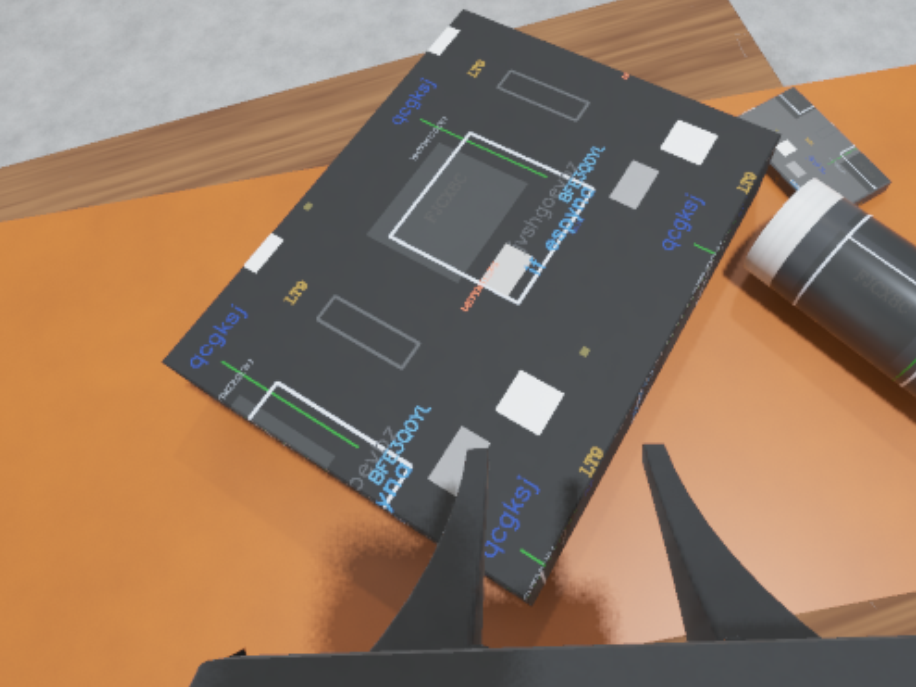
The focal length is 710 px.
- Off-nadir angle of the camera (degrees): 24°
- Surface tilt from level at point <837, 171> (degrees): 0°
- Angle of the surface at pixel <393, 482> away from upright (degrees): 90°
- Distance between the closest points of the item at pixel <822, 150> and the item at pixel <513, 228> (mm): 10mm
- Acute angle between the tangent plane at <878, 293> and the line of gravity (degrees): 56°
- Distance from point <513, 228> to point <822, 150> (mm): 173mm
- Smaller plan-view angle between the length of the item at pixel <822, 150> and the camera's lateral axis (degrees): 62°
